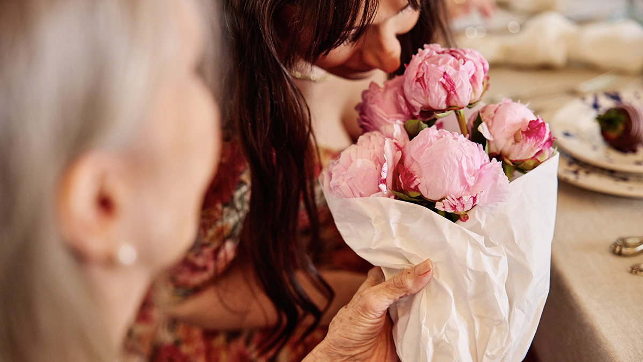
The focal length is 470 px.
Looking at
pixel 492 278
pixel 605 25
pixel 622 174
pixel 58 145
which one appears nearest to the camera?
pixel 58 145

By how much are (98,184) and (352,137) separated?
69 cm

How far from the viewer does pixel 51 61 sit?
1.04 feet

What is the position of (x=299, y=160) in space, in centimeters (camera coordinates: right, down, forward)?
(-3, -3, 73)

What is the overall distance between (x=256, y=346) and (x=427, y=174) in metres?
0.53

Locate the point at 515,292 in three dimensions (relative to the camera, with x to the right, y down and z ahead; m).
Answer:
(0.21, 0.12, 0.51)

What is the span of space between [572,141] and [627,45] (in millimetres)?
405

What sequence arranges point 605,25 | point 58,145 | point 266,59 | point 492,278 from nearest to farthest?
point 58,145 → point 492,278 → point 266,59 → point 605,25

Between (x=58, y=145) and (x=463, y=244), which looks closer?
(x=58, y=145)

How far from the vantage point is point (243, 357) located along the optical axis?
0.83m

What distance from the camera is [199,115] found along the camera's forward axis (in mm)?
471

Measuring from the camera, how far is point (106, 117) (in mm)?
341

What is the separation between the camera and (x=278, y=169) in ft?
2.37

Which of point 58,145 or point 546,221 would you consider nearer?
point 58,145

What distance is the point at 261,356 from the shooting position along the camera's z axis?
0.81 metres

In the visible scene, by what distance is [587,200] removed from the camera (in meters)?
0.72

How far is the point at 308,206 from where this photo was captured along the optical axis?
82 cm

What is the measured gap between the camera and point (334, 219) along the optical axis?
0.56 meters

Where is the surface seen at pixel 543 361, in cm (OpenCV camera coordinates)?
(32, 26, 67)

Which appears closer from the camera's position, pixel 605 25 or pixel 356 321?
pixel 356 321

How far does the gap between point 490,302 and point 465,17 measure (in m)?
1.11

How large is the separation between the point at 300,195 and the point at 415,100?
0.32 meters

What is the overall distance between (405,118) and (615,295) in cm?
33
